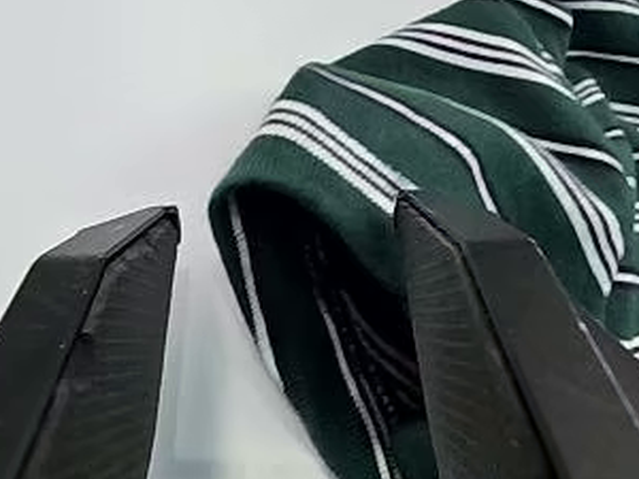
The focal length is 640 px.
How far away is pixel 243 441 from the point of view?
5.18 inches

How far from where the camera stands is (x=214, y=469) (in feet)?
0.416

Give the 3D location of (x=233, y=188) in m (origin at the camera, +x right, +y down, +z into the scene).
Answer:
(-0.016, -0.010, 0.119)

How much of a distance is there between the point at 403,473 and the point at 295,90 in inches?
3.08

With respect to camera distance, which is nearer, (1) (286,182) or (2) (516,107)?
(1) (286,182)

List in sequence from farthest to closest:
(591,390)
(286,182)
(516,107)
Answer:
(516,107) → (286,182) → (591,390)

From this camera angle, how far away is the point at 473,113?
0.144 m

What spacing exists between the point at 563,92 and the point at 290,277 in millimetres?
92

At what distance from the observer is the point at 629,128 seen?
0.231 meters

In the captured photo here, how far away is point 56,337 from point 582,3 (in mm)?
223

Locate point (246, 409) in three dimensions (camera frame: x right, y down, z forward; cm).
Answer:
(-1.5, 3.5, 13.3)

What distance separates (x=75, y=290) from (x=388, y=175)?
70 millimetres

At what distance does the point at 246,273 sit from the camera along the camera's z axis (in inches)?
4.99

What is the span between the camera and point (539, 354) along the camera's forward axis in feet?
0.215

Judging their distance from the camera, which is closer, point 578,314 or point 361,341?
point 578,314

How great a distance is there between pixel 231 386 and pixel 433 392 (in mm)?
61

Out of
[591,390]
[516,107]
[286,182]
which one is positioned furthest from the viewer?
[516,107]

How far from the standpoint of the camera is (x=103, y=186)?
0.147 metres

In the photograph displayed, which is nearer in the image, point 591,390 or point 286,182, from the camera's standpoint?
point 591,390

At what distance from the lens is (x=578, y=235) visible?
5.51 inches

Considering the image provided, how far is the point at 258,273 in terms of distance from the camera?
0.126m

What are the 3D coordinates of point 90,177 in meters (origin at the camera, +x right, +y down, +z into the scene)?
(-0.054, -0.015, 0.146)

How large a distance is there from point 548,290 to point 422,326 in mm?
20
